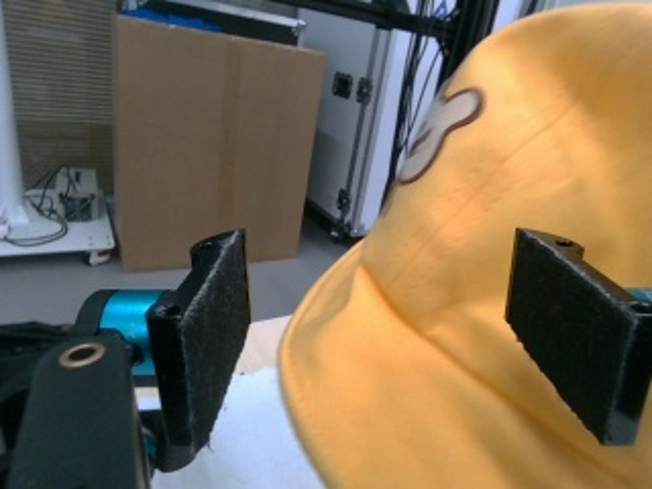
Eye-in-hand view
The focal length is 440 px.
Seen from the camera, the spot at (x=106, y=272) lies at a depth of 162.8 cm.
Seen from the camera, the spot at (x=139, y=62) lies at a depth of 139.4 cm.
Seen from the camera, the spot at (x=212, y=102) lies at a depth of 156.3 cm.
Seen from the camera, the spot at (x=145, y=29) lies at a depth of 136.8 cm.
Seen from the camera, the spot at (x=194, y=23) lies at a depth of 155.4 cm.
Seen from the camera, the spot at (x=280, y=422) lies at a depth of 32.9 cm.
